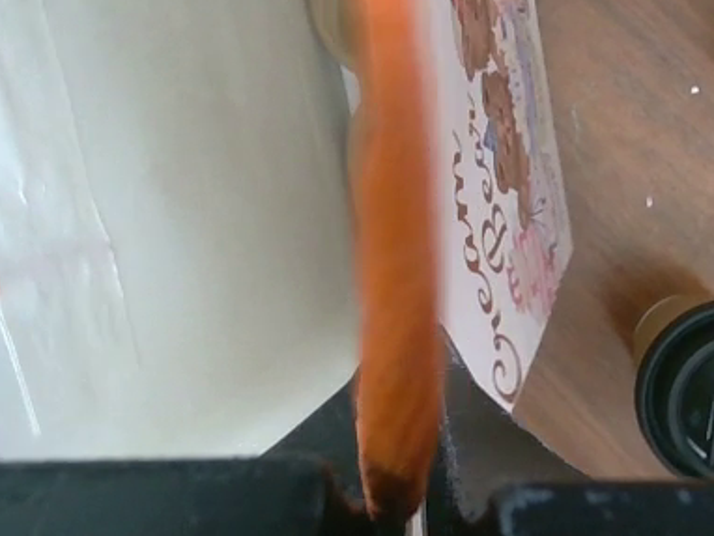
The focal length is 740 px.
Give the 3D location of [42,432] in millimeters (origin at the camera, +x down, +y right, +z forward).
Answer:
(40, -77, 190)

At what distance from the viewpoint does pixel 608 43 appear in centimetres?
38.7

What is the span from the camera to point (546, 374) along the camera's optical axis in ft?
1.386

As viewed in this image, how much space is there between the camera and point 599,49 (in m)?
0.389

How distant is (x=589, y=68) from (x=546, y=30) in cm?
3.1

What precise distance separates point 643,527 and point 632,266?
0.400 meters

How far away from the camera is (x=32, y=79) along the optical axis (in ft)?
0.632

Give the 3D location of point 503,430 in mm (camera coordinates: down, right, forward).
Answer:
(19, 17, 87)

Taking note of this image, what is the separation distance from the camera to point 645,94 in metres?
0.388

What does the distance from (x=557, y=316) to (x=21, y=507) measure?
0.404m

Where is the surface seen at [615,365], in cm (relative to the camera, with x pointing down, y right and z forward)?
(5.6, 14.9, 41.4)

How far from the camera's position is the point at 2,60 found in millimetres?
184

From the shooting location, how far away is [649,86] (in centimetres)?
38.7

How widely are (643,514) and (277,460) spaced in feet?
0.054

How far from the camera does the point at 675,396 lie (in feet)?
1.010

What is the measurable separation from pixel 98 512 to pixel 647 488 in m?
0.024

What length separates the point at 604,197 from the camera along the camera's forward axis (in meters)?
0.401
